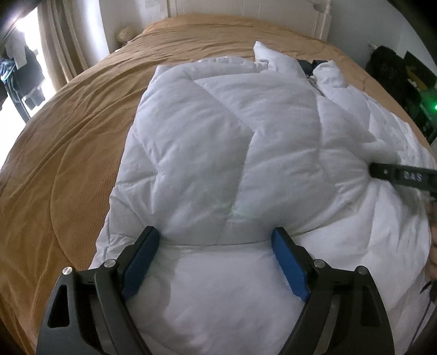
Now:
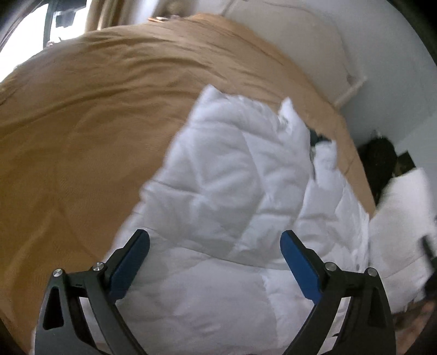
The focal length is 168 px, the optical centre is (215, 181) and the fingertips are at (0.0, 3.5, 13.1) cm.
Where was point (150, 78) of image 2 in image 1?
[109, 97]
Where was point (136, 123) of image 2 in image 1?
[104, 140]
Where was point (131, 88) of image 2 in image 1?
[94, 114]
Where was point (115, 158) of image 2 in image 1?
[88, 179]
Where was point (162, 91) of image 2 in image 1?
[122, 101]
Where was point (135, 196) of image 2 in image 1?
[108, 206]
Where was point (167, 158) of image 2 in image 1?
[123, 154]
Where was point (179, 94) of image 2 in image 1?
[138, 94]
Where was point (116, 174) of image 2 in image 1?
[92, 192]
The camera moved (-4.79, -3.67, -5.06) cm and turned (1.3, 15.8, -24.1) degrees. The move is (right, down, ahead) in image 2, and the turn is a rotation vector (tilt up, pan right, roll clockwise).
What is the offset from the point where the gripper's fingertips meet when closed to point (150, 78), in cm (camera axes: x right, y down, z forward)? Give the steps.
Same point in image 1: (109, 97)
Lens distortion: too large to triangulate
Estimated depth ≈ 21.9 cm
Right of the camera ≈ -10.6 cm
Down from the camera ≈ -16.6 cm
Offset = (right, down, depth) − fingertips = (-10.6, -16.6, 21.9) − (0.0, 3.5, 13.1) = (-10.6, -20.1, 8.8) cm
Between the fingers? no
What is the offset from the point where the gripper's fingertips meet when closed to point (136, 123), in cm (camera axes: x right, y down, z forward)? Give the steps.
Same point in image 1: (104, 140)
Lens distortion: too large to triangulate
Estimated depth ≈ 18.1 cm
Right of the camera ≈ -9.7 cm
Down from the camera ≈ -7.1 cm
Offset = (right, down, depth) − fingertips = (-9.7, -7.1, 18.1) − (0.0, 3.5, 13.1) = (-9.7, -10.6, 5.0) cm
Between the fingers? no
